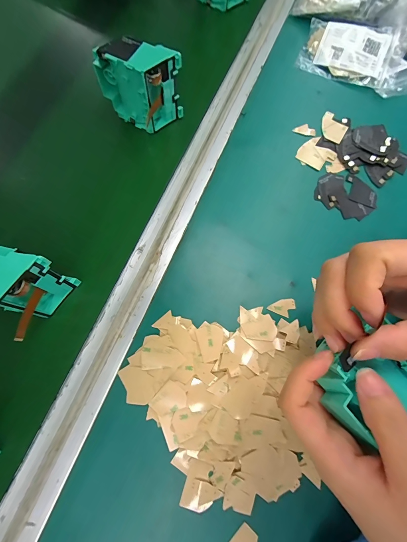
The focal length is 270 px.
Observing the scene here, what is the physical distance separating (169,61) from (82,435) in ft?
1.119

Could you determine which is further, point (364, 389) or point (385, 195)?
point (385, 195)

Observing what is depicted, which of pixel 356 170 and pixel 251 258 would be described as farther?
pixel 356 170

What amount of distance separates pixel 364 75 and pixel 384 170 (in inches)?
5.09

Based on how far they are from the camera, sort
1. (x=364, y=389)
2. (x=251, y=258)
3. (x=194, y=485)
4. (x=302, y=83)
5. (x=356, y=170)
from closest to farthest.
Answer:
(x=364, y=389) → (x=194, y=485) → (x=251, y=258) → (x=356, y=170) → (x=302, y=83)

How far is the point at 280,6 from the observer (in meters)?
0.377

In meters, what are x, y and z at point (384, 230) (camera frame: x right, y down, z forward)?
(0.186, -0.042, 0.278)

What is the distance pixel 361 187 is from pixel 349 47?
0.622 ft

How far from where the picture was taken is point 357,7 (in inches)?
13.36

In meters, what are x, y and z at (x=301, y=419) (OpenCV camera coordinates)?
(0.056, 0.084, 0.154)

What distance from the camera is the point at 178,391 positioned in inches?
8.84

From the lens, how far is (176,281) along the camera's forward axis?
0.861ft

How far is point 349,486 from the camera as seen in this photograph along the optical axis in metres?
0.141

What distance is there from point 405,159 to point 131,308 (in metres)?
0.345

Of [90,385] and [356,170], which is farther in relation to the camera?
[356,170]

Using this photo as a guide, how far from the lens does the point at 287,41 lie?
35.5 centimetres

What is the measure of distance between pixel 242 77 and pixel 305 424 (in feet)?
1.231

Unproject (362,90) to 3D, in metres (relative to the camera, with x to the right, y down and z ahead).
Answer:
(0.196, -0.223, 0.333)

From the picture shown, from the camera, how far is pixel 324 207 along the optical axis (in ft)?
0.948

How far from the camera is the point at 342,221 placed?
11.22 inches

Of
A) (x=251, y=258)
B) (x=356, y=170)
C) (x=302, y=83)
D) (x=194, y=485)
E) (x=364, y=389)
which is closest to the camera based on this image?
(x=364, y=389)

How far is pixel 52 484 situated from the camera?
209 mm

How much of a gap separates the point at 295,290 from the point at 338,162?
0.159m
